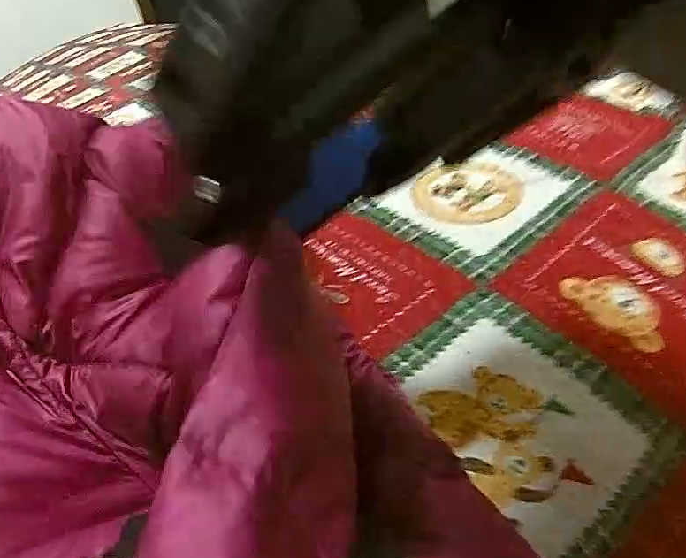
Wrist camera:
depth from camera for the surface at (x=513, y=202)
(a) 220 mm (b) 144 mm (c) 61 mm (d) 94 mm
(a) 220 mm
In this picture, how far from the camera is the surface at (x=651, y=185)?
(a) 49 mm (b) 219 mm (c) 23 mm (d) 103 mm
(b) 219 mm
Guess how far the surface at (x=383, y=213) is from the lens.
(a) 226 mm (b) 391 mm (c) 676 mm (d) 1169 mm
(a) 226 mm
